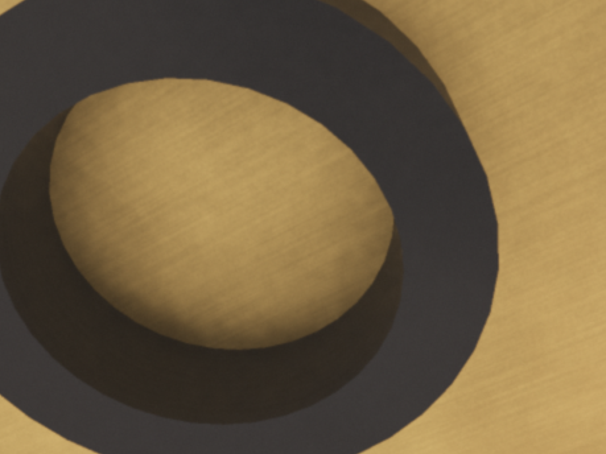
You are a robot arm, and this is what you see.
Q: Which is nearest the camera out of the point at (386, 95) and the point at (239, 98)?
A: point at (386, 95)
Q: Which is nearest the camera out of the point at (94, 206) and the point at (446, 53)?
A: point at (446, 53)
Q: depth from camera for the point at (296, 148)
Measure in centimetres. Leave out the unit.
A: 13.2
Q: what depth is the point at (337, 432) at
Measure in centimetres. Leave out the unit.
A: 13.8
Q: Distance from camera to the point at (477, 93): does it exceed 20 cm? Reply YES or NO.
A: NO
